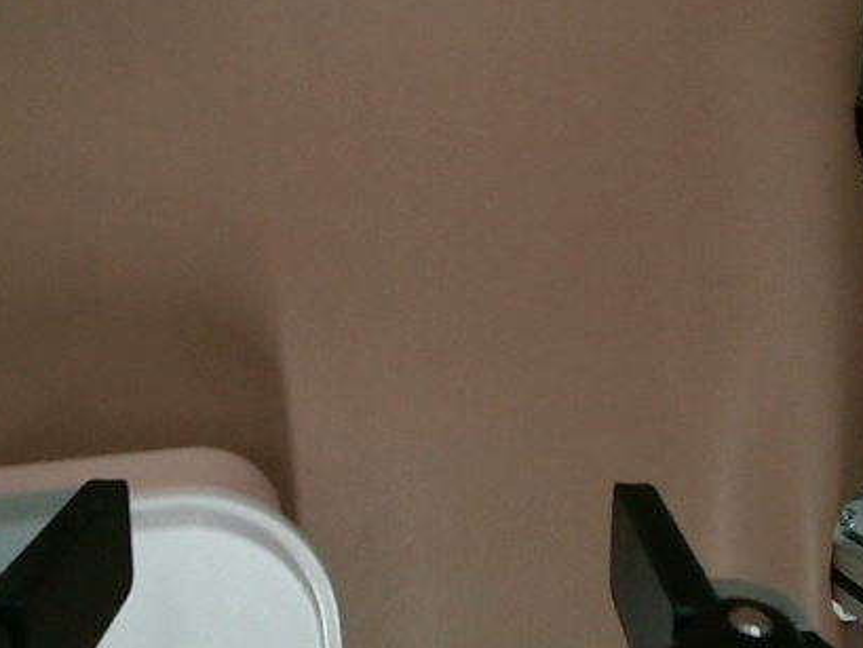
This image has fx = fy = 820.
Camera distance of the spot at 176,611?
0.306 m.
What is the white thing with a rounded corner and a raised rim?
It looks like a plastic container or its lid, though only one corner of it is in view.
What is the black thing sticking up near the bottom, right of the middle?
It is one of the gripper's fingers.
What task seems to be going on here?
The gripper is open and holding nothing over a plain brown surface, so the exact task isn't clear.
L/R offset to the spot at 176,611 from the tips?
Left 0.082 m.
